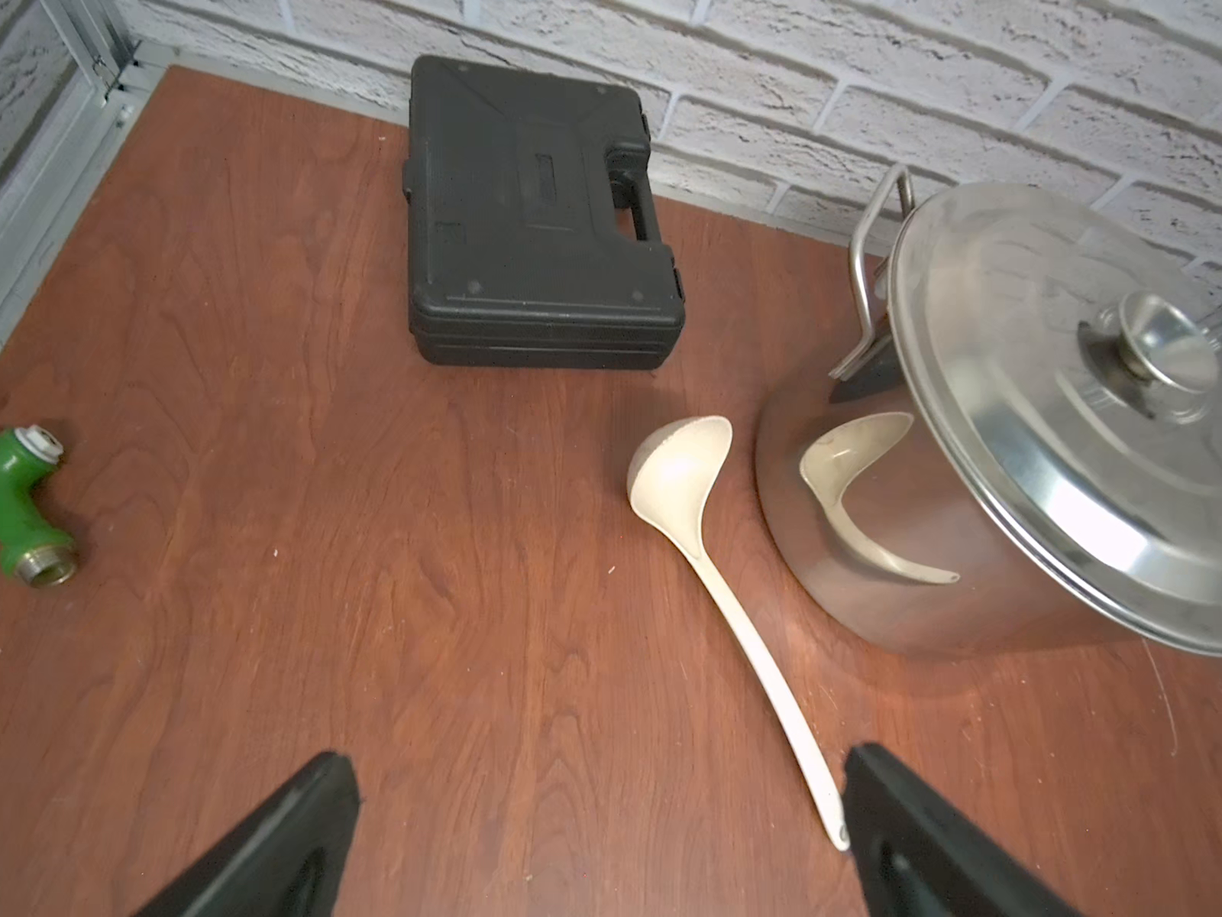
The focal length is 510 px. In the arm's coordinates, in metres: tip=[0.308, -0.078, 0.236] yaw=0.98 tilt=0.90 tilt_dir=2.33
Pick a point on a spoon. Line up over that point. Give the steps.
Spoon: at (677, 460)
Going straight down, the gripper lands at: (499, 725)
Gap right in the image ~ 0.099 m
Gap up in the image ~ 0.145 m
Image right, in the arm's axes = (cos(yaw), sin(yaw)) = (cos(0.98), sin(0.98)) = (0.557, 0.830)
Image up, in the arm's axes = (-sin(yaw), cos(yaw)) = (-0.830, 0.557)
Move = gap right * image right + gap up * image up = 0.099 * (0.557, 0.830) + 0.145 * (-0.830, 0.557) = (-0.065, 0.163) m
Goal = tip + move = (0.308, -0.078) + (-0.065, 0.163) = (0.243, 0.085) m
Length of the move = sqrt((-0.065)**2 + 0.163**2) = 0.175 m
Already lined up (within 0.02 m)? 0.175 >= 0.02, so no
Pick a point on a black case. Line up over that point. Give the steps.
Black case: at (535, 288)
Going straight down, the gripper lands at: (499, 725)
Gap right in the image ~ 0.000 m
Gap up in the image ~ 0.244 m
Image right, in the arm's axes = (cos(yaw), sin(yaw)) = (cos(0.98), sin(0.98)) = (0.557, 0.830)
Image up, in the arm's axes = (-sin(yaw), cos(yaw)) = (-0.830, 0.557)
Move = gap right * image right + gap up * image up = 0.000 * (0.557, 0.830) + 0.244 * (-0.830, 0.557) = (-0.203, 0.136) m
Goal = tip + move = (0.308, -0.078) + (-0.203, 0.136) = (0.105, 0.058) m
Length of the move = sqrt((-0.203)**2 + 0.136**2) = 0.244 m
Already lined up (within 0.02 m)? 0.244 >= 0.02, so no
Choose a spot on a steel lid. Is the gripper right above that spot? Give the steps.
Steel lid: at (1115, 431)
Going straight down, the gripper lands at: (499, 725)
Gap right in the image ~ 0.263 m
Gap up in the image ~ 0.118 m
Image right, in the arm's axes = (cos(yaw), sin(yaw)) = (cos(0.98), sin(0.98)) = (0.557, 0.830)
Image up, in the arm's axes = (-sin(yaw), cos(yaw)) = (-0.830, 0.557)
Move = gap right * image right + gap up * image up = 0.263 * (0.557, 0.830) + 0.118 * (-0.830, 0.557) = (0.049, 0.284) m
Goal = tip + move = (0.308, -0.078) + (0.049, 0.284) = (0.357, 0.206) m
Length of the move = sqrt(0.049**2 + 0.284**2) = 0.288 m
Lined up (within 0.02 m)? 0.288 >= 0.02, so no
